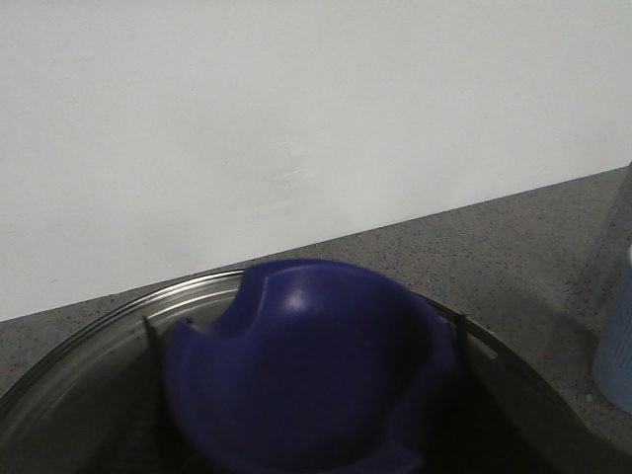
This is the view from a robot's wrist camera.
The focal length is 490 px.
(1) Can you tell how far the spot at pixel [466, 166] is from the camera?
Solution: approx. 50.9 centimeters
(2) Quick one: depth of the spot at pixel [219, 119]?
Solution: approx. 36.0 centimeters
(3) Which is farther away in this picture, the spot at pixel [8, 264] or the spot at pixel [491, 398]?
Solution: the spot at pixel [8, 264]
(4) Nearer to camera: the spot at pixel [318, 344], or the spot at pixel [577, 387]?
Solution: the spot at pixel [318, 344]
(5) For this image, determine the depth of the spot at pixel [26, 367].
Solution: approx. 33.6 centimeters
